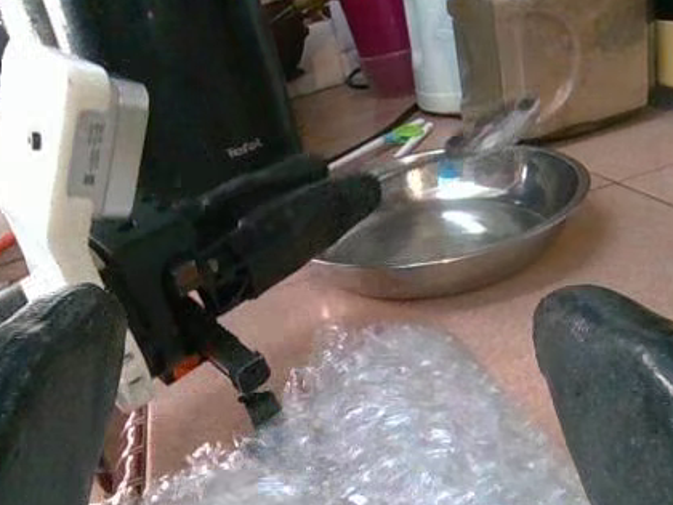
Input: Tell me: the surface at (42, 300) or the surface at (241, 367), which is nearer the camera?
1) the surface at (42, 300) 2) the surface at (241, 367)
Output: 1
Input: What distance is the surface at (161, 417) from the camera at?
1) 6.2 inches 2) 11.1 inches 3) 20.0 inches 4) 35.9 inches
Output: 2
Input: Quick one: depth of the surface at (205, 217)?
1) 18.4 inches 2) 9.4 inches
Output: 2
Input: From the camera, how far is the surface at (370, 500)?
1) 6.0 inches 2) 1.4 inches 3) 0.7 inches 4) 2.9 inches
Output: 1
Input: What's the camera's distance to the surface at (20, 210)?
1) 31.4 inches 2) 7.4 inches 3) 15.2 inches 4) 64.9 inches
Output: 2
